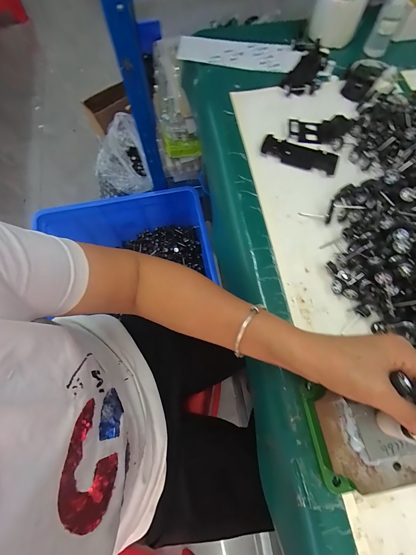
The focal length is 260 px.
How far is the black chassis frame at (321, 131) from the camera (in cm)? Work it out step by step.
Edges: (288, 131), (353, 126)
Actual size ≈ 11.1 cm
Size in the image = sqrt((353 - 288)^2 + (131 - 126)^2) = 65 px
Depth = focal length * actual size / size in the image = 260 * 11.1 / 65 = 44.4 cm
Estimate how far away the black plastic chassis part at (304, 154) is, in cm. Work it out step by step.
Edges: (262, 144), (335, 167)
Actual size ≈ 12.6 cm
Size in the image = sqrt((335 - 262)^2 + (167 - 144)^2) = 77 px
Depth = focal length * actual size / size in the image = 260 * 12.6 / 77 = 42.5 cm
